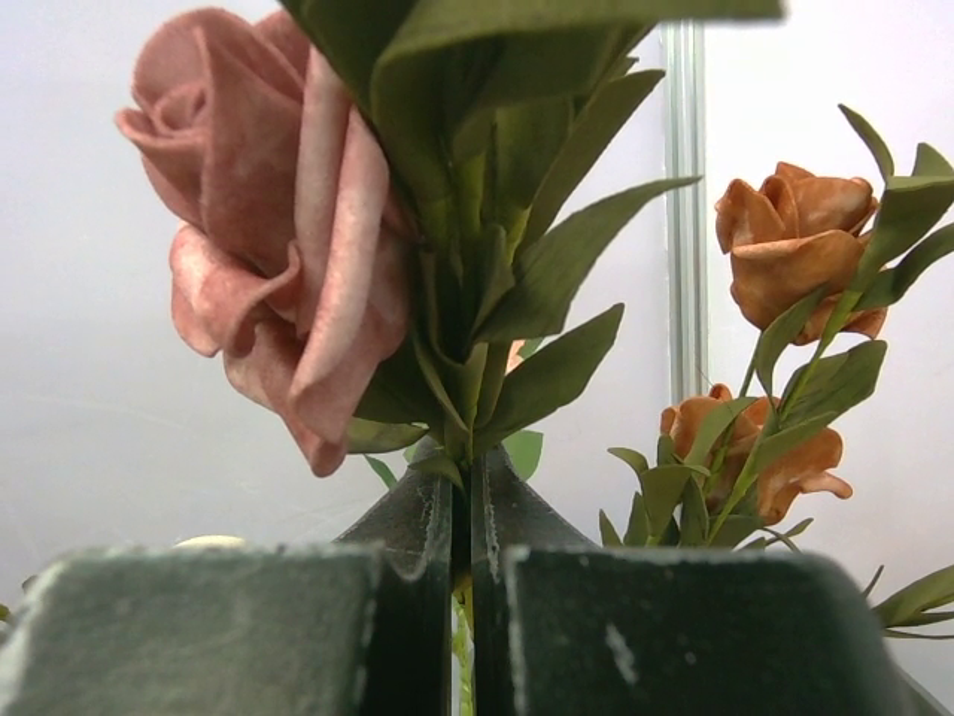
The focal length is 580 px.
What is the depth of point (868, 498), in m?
0.525
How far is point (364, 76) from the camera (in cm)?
7.2
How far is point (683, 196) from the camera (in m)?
0.639
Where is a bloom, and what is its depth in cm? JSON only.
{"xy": [257, 145], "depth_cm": 7.7}
